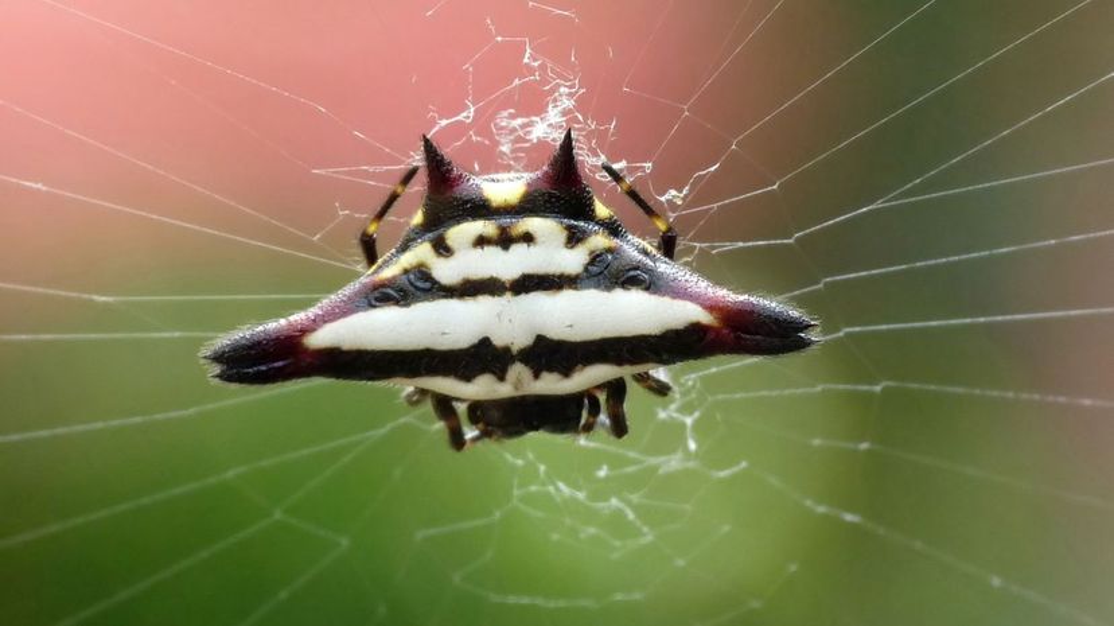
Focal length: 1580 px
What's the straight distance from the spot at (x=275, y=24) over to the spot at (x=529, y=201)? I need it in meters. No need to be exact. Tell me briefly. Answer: roughly 0.02 m
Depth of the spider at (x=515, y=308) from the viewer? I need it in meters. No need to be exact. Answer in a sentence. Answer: Its depth is about 0.03 m.
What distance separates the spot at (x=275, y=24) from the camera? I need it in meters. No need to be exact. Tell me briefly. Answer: Roughly 0.05 m.
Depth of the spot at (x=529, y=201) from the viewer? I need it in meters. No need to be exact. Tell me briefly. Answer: Roughly 0.03 m from the viewpoint.
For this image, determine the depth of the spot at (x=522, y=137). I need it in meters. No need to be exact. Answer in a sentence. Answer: The camera is 0.05 m from the spot at (x=522, y=137).
